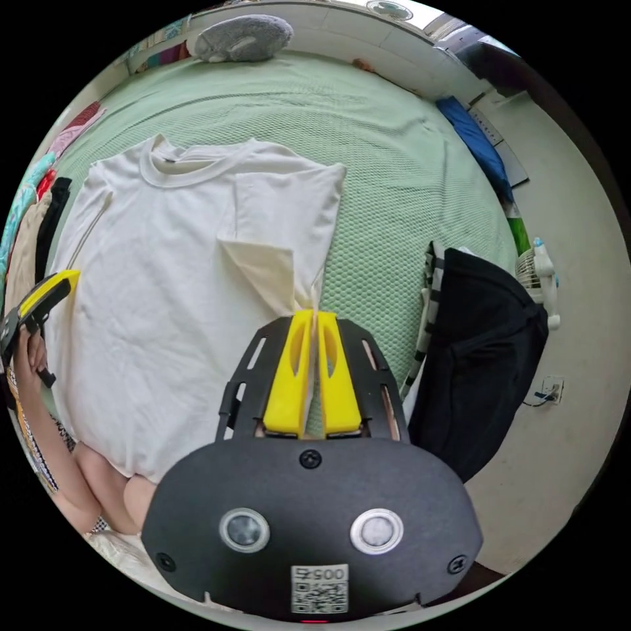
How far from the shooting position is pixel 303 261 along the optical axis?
0.168 metres

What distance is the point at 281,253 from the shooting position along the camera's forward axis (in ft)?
0.489

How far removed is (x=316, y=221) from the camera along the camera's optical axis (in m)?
0.177

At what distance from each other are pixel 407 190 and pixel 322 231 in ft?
0.559

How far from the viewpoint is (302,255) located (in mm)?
168

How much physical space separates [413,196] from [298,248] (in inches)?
8.18

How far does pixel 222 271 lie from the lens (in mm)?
153

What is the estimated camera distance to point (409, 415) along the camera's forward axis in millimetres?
162

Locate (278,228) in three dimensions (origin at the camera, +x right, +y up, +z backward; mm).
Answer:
(-40, 92, -169)

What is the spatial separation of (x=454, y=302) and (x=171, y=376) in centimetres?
27.0

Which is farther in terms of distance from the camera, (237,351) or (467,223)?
(467,223)

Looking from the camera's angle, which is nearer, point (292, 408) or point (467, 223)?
point (292, 408)

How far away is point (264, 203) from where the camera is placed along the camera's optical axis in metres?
0.167

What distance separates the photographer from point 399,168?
223mm

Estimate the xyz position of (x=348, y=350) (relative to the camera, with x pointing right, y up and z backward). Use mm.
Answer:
(15, -15, -88)

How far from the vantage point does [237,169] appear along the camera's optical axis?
16.1 cm

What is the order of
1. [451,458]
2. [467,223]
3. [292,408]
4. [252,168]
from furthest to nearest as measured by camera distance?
[467,223] > [252,168] > [451,458] > [292,408]

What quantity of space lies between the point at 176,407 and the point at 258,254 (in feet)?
0.565

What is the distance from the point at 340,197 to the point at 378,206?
0.053 meters

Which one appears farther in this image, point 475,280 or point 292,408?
point 475,280

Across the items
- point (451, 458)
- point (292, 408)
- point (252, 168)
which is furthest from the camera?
point (252, 168)

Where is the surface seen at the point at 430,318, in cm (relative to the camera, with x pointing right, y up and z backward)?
(11.1, 0.1, -16.1)

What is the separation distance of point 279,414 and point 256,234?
0.162m
